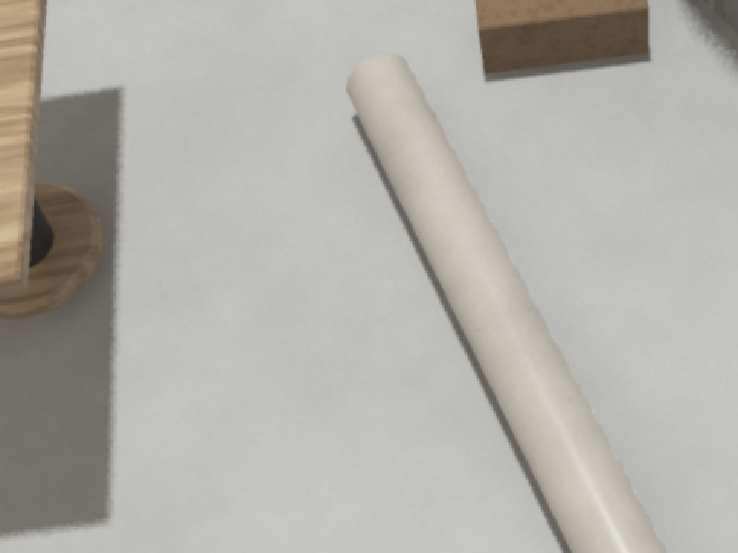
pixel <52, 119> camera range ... 0.59 m
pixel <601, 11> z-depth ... 0.55 m
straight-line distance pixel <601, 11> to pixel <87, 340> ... 0.22 m
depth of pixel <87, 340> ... 0.53 m
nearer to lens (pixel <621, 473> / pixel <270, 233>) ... pixel <621, 473>
